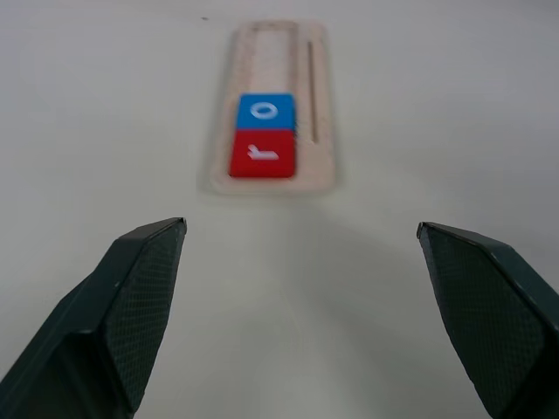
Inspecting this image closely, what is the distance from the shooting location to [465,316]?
0.078 metres

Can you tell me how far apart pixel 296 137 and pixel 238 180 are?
4.2 centimetres

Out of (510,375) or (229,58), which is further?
(229,58)

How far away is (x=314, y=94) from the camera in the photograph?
212 mm

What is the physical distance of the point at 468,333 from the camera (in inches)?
3.03

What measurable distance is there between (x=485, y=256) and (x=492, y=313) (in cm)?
1.2

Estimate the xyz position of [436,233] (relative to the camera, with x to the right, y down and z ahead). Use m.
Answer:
(0.043, 0.006, 0.094)

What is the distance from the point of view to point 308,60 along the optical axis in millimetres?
234

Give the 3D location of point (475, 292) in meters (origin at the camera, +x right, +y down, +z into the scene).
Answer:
(0.043, 0.018, 0.074)

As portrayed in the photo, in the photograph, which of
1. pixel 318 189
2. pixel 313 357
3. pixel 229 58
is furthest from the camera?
pixel 229 58

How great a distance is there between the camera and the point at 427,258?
100 millimetres

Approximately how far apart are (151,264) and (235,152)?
11.0 cm

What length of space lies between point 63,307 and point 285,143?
0.446 ft

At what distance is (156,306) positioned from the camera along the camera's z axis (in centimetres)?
7.8

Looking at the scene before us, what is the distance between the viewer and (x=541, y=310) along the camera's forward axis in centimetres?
5.8

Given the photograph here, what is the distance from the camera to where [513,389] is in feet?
0.207

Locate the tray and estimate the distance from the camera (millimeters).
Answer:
(314, 95), 209 millimeters

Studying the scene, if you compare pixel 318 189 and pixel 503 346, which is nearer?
pixel 503 346
